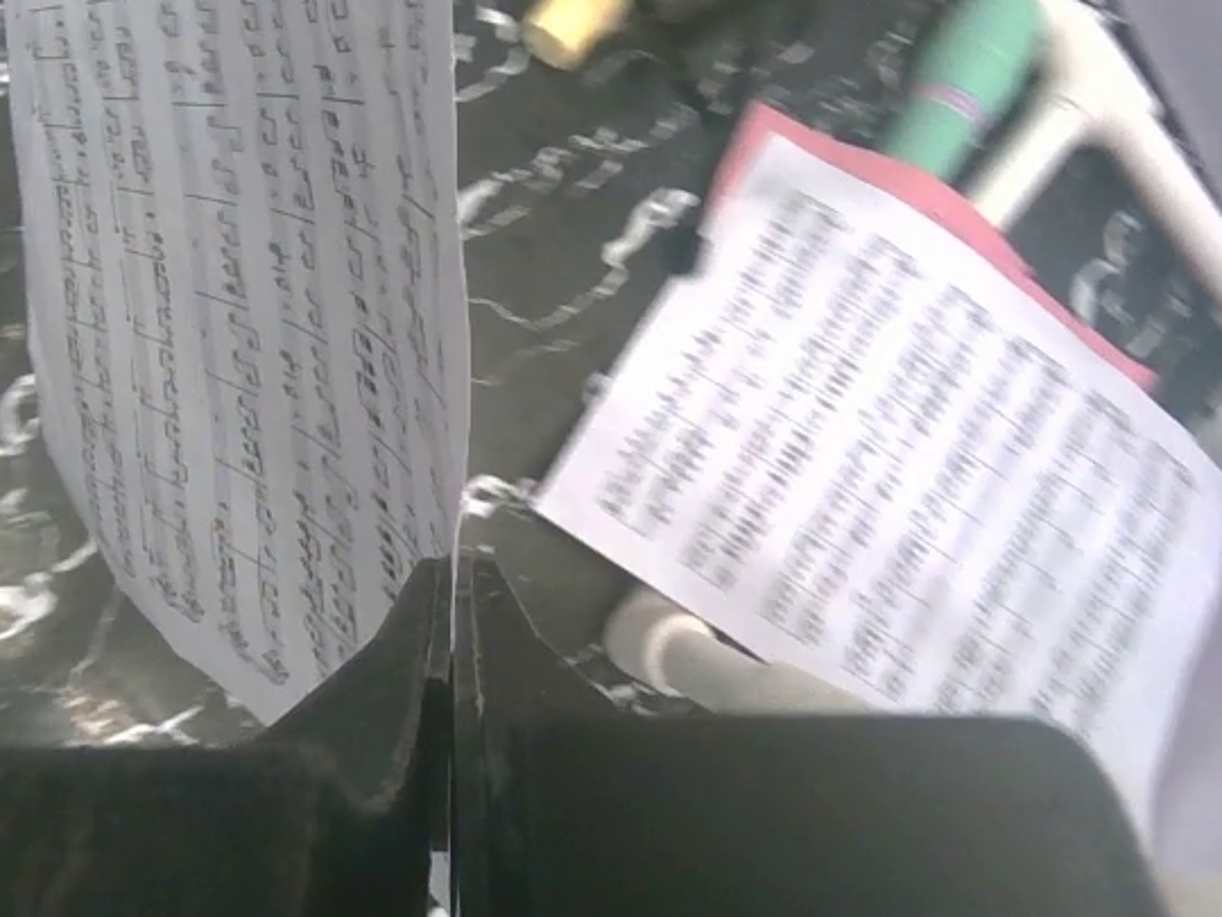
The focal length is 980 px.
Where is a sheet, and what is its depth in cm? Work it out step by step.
Position in the image: (872, 465)
Edges: (655, 310), (1206, 623)
Size in pixels = sqrt((1206 - 655)**2 + (623 - 310)**2) = 634 px
Real size ~ 30.3 cm
Distance from the camera = focal length * real size / size in pixels = 980 * 30.3 / 634 = 46.8 cm
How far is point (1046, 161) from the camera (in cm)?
47.6
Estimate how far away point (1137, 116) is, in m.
0.489
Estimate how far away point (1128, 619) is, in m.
0.447
